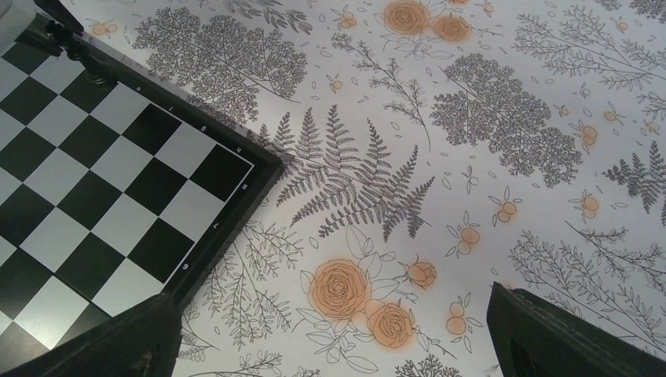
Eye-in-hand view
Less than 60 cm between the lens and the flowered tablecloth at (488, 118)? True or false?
True
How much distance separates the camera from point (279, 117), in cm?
About 26.6 cm
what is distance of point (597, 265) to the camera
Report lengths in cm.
About 23.2 cm
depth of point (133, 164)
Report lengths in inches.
About 9.2 in
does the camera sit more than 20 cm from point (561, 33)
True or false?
True
